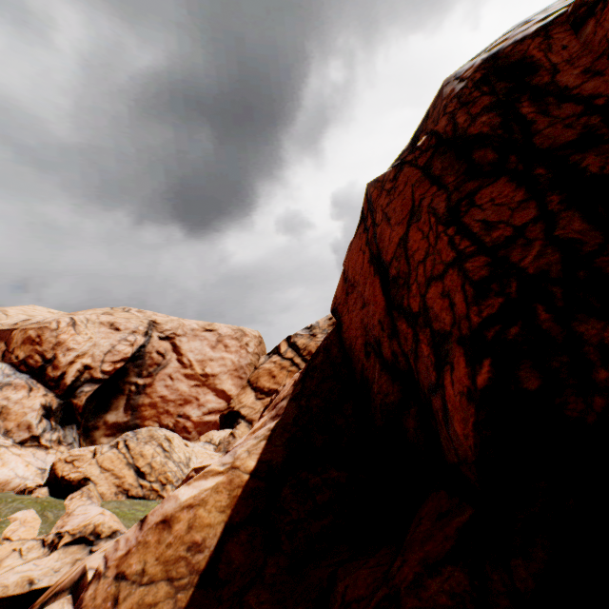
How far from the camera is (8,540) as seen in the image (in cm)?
1516

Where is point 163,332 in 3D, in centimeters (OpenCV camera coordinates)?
(-1784, 354, 3844)

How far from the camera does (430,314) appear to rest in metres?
7.04

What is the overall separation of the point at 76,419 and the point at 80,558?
67.9 ft

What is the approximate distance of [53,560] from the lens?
43.7ft

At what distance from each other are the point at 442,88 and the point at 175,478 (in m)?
26.9

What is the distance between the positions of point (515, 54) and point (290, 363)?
34.2 meters

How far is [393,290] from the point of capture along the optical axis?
9.09 m

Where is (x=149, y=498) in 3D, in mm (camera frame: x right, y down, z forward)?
(-10370, 12987, 20422)

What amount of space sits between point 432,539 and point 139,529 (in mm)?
7964

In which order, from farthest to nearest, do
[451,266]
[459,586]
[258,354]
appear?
[258,354] → [451,266] → [459,586]

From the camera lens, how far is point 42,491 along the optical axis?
1992cm

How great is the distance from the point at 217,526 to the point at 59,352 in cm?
3118

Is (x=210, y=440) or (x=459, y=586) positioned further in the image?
(x=210, y=440)

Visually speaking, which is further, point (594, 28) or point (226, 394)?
point (226, 394)

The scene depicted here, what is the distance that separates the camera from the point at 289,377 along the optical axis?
36656 millimetres

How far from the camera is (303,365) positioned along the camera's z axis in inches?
1459

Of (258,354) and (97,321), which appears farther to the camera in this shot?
(258,354)

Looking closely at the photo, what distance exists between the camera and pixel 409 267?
815 cm

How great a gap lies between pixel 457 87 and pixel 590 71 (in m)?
3.46

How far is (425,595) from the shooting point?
13.8 feet

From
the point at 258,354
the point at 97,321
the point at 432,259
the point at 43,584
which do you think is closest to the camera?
the point at 432,259

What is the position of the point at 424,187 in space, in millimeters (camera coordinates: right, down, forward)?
(3280, -3176, 8297)
